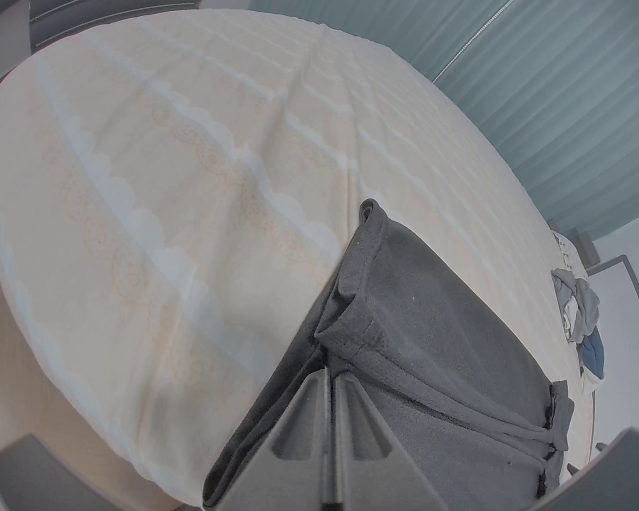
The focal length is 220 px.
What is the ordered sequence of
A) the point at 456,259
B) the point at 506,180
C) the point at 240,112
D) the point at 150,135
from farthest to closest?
the point at 506,180 > the point at 456,259 > the point at 240,112 > the point at 150,135

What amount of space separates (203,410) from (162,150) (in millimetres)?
139

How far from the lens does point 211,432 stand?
66mm

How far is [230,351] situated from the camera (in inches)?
3.29

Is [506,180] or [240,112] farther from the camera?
[506,180]

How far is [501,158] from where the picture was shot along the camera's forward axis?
84.7 centimetres

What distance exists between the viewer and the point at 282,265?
0.110 m

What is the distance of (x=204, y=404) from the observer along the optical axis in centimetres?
7.0

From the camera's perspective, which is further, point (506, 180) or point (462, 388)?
point (506, 180)

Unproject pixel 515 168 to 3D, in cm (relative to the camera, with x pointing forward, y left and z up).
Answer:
(108.3, -131.8, 61.0)

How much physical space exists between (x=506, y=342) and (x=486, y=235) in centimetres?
15.9

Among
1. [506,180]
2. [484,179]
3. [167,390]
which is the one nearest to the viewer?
[167,390]

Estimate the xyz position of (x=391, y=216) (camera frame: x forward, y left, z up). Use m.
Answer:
(0.173, -0.060, 0.033)

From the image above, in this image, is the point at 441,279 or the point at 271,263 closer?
the point at 271,263

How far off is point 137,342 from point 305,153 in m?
0.156

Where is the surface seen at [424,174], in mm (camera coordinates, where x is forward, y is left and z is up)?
(239, -127, 100)

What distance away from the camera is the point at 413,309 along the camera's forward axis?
5.13 inches

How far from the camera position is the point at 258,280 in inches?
4.01

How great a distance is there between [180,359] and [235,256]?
0.172 ft

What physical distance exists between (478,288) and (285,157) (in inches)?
8.76

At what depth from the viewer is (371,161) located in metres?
0.195

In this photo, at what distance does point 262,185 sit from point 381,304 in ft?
0.326

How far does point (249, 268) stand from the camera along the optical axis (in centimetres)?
10.2
